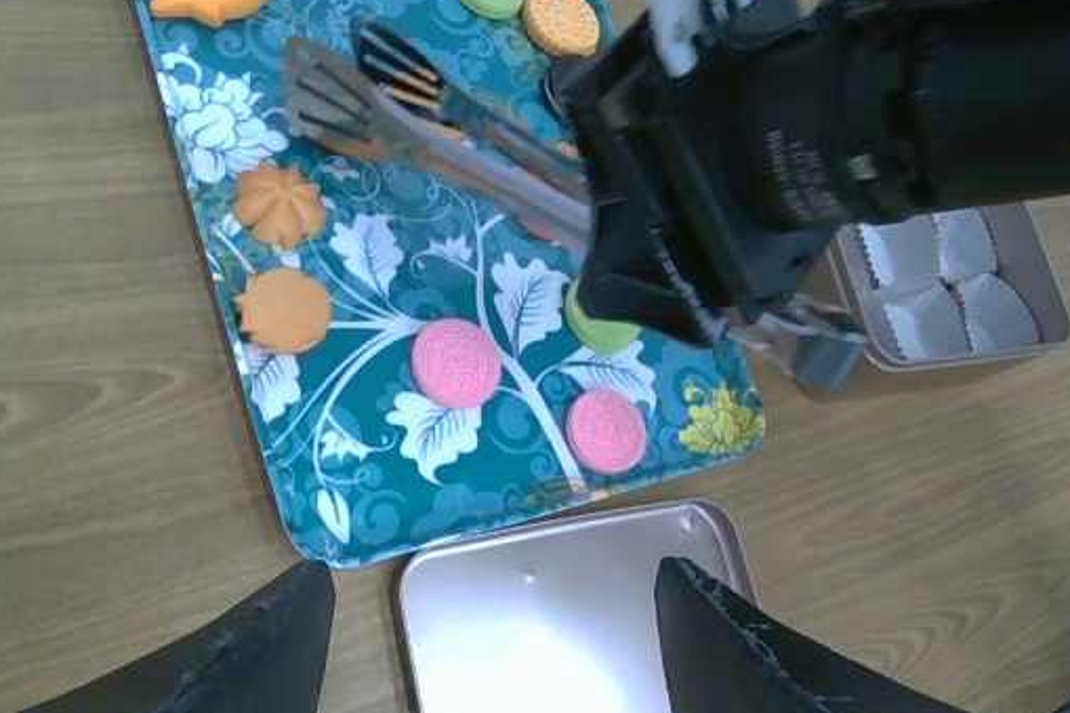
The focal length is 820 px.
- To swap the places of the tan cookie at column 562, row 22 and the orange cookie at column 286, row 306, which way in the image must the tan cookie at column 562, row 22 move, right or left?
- left
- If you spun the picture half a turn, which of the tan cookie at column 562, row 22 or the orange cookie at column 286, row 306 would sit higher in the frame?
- the orange cookie
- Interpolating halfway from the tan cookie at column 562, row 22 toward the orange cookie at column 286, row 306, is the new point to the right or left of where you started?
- left
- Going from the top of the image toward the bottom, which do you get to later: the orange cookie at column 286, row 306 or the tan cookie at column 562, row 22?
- the orange cookie
